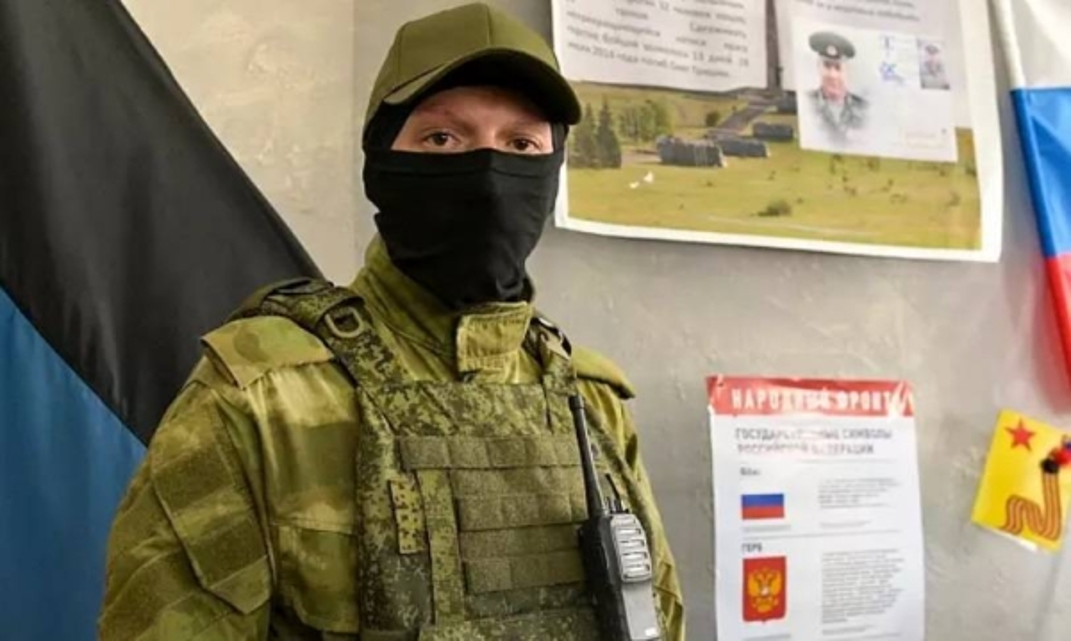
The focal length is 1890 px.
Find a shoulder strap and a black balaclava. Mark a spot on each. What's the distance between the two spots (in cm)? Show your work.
Shoulder strap: pixel (331, 325), depth ≈ 164.0 cm
Black balaclava: pixel (459, 208), depth ≈ 166.0 cm
Gap across the image ≈ 15.2 cm
Depth gap = 166.0 - 164.0 = 2.0 cm
Total distance = sqrt(gap across the image^2 + depth gap^2) = sqrt(15.2^2 + 2.0^2) = 15.3 cm
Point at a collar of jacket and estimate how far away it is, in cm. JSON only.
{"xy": [440, 320], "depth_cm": 169.2}
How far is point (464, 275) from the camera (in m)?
1.675
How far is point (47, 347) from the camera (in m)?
1.849
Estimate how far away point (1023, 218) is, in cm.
250.1
